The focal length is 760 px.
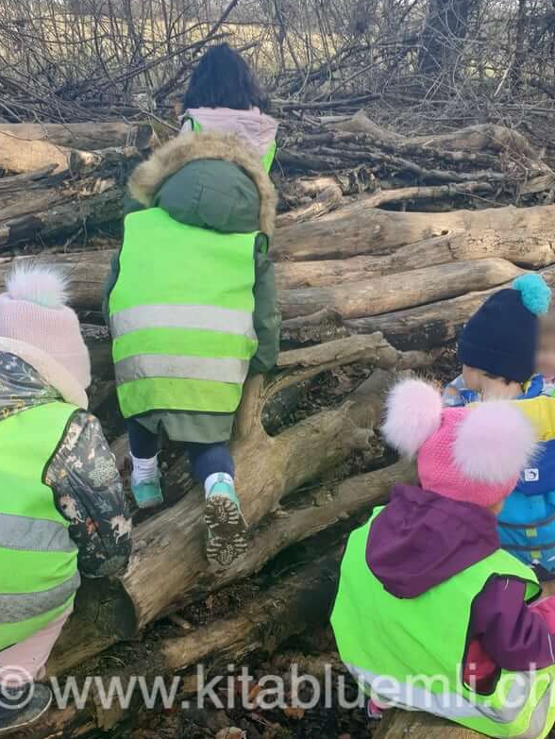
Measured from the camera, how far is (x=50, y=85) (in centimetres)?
839

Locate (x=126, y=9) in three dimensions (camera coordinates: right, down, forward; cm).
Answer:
(-174, -412, 923)

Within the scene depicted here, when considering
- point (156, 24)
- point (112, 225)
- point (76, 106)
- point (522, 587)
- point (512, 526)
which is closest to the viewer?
point (522, 587)

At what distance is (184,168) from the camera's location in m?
4.01

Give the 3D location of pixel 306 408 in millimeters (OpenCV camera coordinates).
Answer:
(187, 258, 4970)

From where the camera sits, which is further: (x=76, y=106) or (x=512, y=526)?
(x=76, y=106)

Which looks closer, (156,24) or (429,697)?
(429,697)

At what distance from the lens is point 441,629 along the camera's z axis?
2.34 m

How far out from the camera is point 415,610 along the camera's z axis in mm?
2410

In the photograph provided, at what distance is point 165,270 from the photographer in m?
3.71

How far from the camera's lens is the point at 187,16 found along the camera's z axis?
10.0m

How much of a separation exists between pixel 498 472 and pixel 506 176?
641 cm

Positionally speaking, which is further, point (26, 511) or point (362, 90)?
point (362, 90)

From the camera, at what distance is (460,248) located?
6.75 m

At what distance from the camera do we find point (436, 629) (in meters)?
2.35

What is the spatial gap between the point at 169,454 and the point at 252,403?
0.64 metres

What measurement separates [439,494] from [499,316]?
2.77ft

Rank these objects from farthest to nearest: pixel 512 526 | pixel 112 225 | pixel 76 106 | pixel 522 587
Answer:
pixel 76 106
pixel 112 225
pixel 512 526
pixel 522 587

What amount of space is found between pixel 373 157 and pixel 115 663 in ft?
19.4

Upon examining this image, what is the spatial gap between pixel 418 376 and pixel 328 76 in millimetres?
5972

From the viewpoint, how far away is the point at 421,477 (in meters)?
2.56

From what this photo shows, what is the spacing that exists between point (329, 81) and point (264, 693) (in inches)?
336

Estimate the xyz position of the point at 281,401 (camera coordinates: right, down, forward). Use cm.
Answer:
(3, 20, 467)
